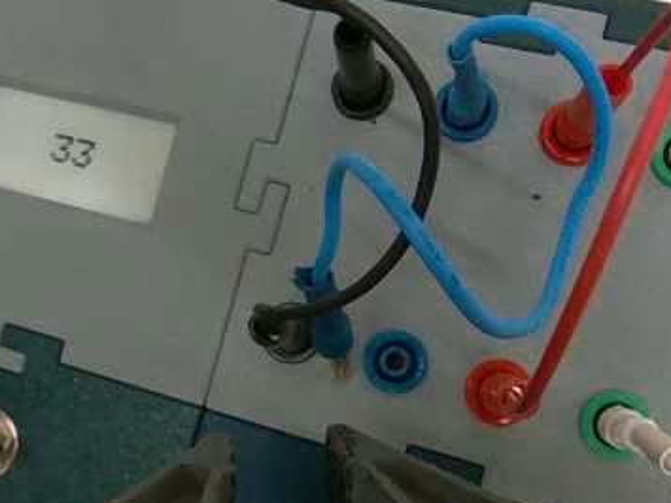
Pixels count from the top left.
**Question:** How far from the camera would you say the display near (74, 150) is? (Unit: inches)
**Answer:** around 7.7 inches

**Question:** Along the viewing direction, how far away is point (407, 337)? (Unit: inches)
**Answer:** around 7.0 inches

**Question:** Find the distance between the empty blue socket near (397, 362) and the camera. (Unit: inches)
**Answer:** around 7.0 inches

